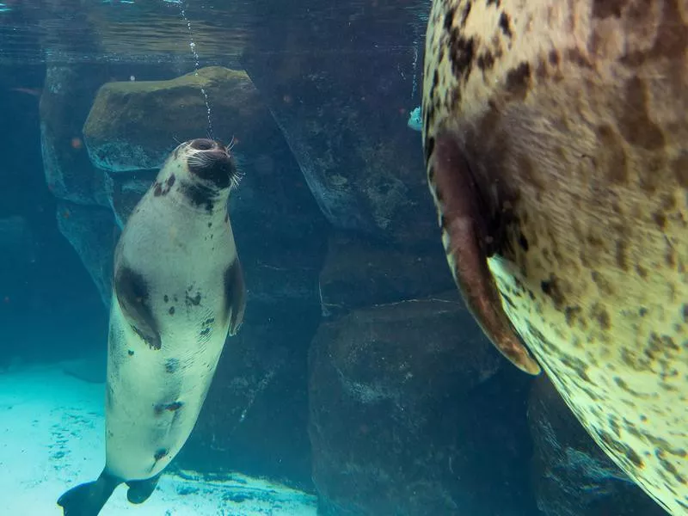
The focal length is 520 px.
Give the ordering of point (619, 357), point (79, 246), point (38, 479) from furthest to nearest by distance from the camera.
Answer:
point (79, 246) > point (38, 479) > point (619, 357)

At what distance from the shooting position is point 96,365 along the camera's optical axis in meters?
15.2

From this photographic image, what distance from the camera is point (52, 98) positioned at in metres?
13.0

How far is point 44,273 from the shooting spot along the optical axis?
56.3ft

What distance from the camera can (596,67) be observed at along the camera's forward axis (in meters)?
0.79

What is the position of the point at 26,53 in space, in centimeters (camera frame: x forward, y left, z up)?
(1617, 991, 637)

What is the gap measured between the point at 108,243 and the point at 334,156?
769cm

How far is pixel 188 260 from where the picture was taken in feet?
17.4

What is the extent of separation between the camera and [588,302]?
37.4 inches

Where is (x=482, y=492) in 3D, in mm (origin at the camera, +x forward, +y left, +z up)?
(7695, -2048, -3478)

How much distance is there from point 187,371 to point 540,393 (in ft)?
14.2

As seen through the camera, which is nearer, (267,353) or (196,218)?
(196,218)

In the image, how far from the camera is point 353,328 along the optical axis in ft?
27.8

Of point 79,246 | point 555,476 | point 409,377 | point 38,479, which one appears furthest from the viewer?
point 79,246

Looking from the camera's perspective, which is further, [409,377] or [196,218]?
[409,377]

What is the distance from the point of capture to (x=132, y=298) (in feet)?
17.9

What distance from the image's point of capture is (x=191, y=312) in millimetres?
5605

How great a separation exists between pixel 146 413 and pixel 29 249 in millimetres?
12821

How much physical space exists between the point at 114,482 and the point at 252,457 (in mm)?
3396

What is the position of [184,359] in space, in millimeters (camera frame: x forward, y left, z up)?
(6047, 1860, -1178)

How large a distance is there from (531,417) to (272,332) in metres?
5.30

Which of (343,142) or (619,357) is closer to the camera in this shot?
(619,357)

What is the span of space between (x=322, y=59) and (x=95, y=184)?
743 centimetres
